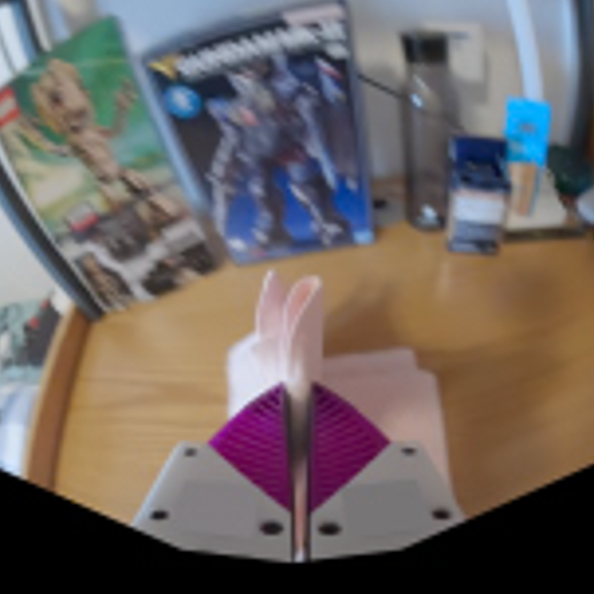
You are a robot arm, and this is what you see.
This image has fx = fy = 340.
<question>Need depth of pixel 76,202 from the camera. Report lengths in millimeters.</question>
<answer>Its depth is about 342 millimeters.</answer>
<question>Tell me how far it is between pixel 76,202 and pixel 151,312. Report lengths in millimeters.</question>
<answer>roughly 185 millimeters</answer>
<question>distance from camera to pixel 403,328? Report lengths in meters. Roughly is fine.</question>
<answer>Roughly 0.36 meters from the viewpoint.</answer>
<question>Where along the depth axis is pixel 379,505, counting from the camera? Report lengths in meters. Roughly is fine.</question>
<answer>Roughly 0.08 meters from the viewpoint.</answer>
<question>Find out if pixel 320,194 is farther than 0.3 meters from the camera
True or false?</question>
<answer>True</answer>
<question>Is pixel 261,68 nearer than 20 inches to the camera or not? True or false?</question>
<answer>True</answer>
